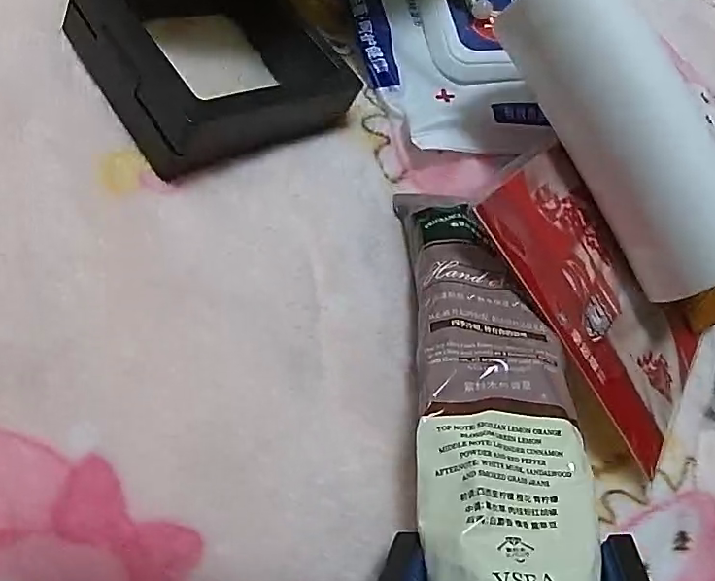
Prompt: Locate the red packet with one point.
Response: (x=590, y=311)

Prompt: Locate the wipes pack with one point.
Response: (x=454, y=19)

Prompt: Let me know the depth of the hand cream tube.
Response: 10.3 centimeters.

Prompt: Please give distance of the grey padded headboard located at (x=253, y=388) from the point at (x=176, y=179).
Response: I can't find the grey padded headboard in this picture.

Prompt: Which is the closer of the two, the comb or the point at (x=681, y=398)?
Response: I'd need a view that shows the comb, and this one doesn't.

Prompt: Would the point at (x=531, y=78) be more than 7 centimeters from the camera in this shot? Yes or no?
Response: Yes.

